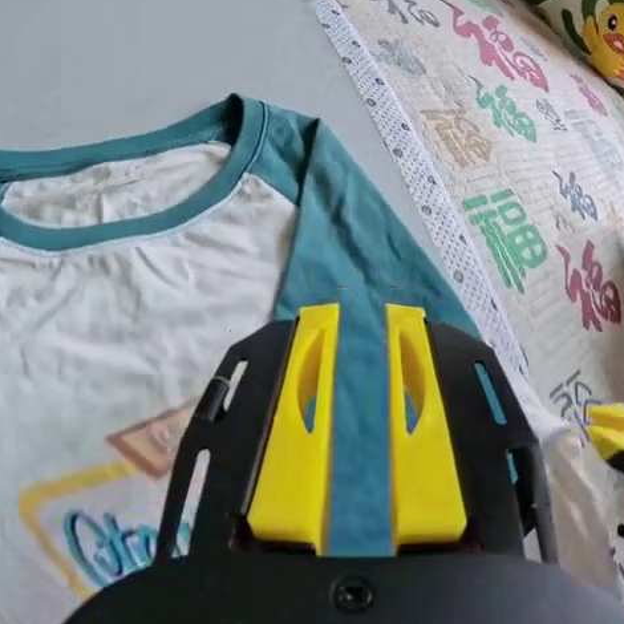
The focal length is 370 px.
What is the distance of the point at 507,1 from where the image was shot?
2.047 ft

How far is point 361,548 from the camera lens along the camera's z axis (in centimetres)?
19.6

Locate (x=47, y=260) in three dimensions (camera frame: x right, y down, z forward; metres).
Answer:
(-0.159, -0.029, 0.192)

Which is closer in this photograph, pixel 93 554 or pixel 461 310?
pixel 93 554

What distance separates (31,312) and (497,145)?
0.466 metres

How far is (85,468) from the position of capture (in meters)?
0.171

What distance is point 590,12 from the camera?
55.0cm

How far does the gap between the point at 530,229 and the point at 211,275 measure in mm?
327

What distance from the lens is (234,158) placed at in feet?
0.802

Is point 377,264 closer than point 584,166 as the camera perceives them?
Yes

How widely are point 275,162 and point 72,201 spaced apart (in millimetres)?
140

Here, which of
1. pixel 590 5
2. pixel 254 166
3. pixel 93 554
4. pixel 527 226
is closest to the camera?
pixel 93 554

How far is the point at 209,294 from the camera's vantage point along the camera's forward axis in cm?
21.7

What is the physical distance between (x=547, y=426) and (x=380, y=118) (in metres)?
0.317

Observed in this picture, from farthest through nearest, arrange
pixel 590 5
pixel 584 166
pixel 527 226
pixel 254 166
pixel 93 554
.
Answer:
pixel 590 5 → pixel 584 166 → pixel 527 226 → pixel 254 166 → pixel 93 554

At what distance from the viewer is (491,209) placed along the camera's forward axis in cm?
33.7

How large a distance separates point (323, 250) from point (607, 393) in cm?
34.8

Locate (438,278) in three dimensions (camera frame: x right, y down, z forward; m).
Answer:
(0.094, -0.025, 0.265)

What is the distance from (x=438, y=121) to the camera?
0.353 metres

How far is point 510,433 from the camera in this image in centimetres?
7.2

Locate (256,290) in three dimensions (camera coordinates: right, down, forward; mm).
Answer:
(-34, -13, 227)

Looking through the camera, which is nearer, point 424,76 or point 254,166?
point 254,166

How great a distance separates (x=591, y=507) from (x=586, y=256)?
289mm
